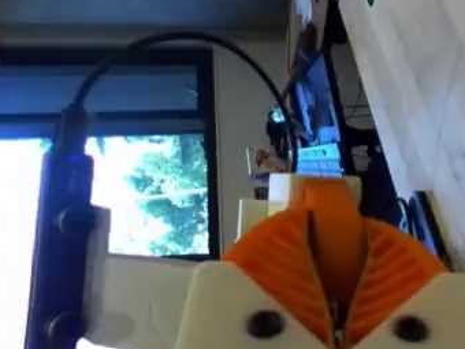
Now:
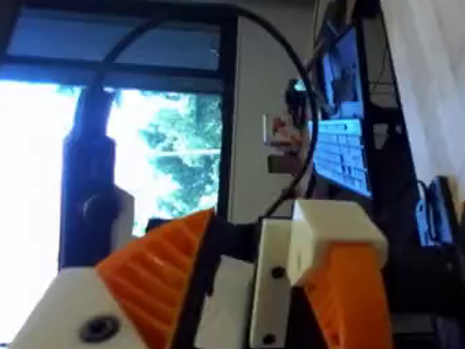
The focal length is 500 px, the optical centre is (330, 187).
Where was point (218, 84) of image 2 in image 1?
[199, 123]
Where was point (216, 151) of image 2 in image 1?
[205, 189]
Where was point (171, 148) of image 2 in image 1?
[159, 191]
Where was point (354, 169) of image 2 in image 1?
hidden
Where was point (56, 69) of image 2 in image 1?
[35, 123]
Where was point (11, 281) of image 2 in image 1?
[4, 343]
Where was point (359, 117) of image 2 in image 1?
[336, 140]
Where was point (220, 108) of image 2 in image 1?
[204, 147]
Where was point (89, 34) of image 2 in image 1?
[66, 86]
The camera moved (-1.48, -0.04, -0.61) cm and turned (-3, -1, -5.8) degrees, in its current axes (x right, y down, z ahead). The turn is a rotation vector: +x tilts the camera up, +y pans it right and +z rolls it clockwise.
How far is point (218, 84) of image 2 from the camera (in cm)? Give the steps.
Same point in image 1: (199, 123)
Lens distortion: small
With the camera's turn undone = (199, 123) rotated by (3, 1, 5.8) degrees = (216, 84)
Parallax in x = 216 − 218 = -2 px, too small to triangulate
Depth ≈ 406.3 cm
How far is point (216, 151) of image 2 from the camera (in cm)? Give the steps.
Same point in image 1: (205, 189)
Lens distortion: small
With the camera's turn undone = (205, 189) rotated by (3, 1, 5.8) degrees = (216, 151)
Parallax in x = 216 − 216 = 0 px, too small to triangulate
Depth ≈ 379.1 cm
